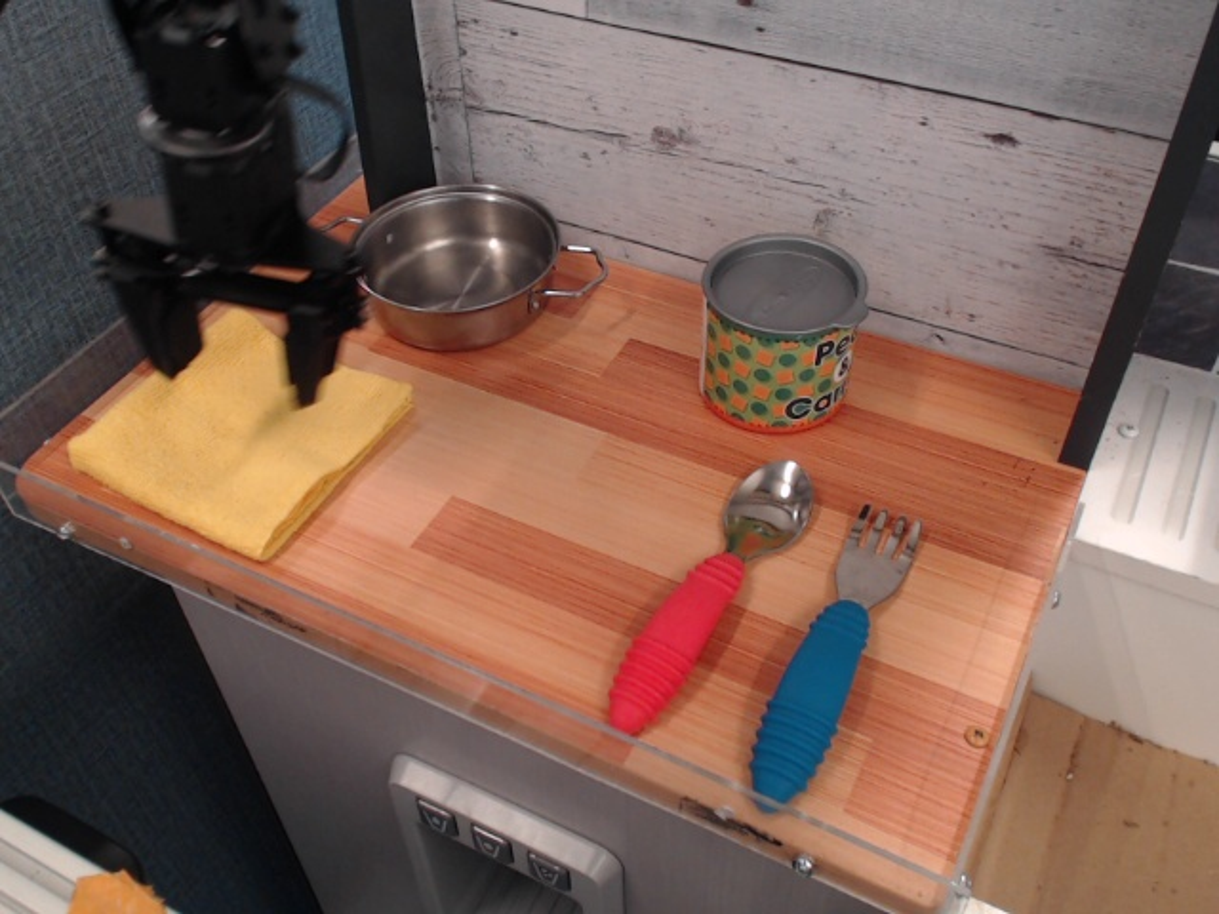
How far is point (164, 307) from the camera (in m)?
0.428
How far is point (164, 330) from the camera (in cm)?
43.2
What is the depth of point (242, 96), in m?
0.363
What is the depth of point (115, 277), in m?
0.411
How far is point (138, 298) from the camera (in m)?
0.417
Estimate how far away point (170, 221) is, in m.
0.409
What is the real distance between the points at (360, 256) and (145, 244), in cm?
8.0
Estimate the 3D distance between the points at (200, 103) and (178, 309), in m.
0.104
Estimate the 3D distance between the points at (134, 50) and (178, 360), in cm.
12.9
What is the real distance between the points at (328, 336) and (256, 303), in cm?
3.0
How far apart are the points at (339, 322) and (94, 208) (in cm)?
9.3
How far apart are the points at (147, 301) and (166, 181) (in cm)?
5.4
